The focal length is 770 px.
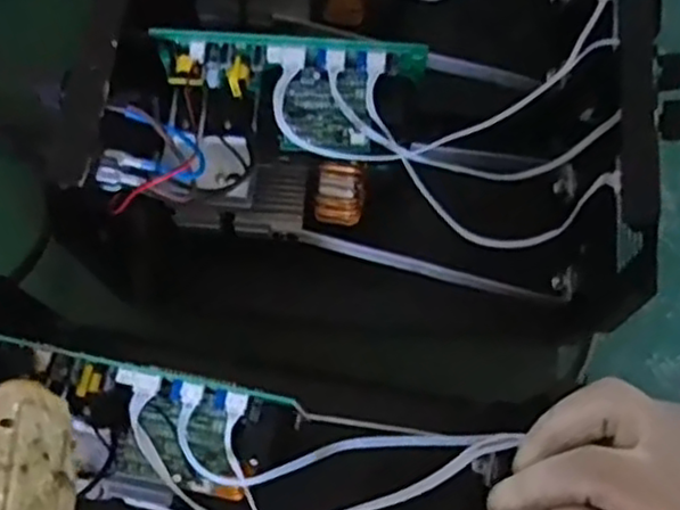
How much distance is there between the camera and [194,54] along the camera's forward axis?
43.6 cm

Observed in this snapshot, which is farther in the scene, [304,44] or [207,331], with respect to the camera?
[207,331]

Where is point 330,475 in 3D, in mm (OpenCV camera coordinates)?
(-6, 143, 496)

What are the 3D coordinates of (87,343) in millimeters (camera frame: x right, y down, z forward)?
(-173, 61, 523)

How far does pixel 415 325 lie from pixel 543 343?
3.68 inches

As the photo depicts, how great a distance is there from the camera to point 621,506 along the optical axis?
293 millimetres

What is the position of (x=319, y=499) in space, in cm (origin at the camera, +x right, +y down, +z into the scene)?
(-1.3, 15.8, 49.2)

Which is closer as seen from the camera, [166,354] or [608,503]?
[608,503]

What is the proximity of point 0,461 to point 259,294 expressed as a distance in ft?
0.914

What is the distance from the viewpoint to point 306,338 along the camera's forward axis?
0.570 meters

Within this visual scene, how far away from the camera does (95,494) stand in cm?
41.8

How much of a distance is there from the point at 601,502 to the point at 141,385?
217 mm

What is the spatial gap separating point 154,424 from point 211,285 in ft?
0.632

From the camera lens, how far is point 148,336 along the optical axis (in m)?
0.545

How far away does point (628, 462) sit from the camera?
292mm

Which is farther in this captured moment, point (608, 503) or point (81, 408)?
point (81, 408)

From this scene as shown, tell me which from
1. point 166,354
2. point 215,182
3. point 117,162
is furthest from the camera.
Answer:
point 166,354

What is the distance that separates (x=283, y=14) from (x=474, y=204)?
20.1cm

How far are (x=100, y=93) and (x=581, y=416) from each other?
274mm

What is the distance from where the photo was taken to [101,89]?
39.1 centimetres

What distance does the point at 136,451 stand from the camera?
1.247 feet

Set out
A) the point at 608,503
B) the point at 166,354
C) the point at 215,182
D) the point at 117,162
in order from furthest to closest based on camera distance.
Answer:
the point at 166,354, the point at 215,182, the point at 117,162, the point at 608,503

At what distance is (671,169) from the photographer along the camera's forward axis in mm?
1419
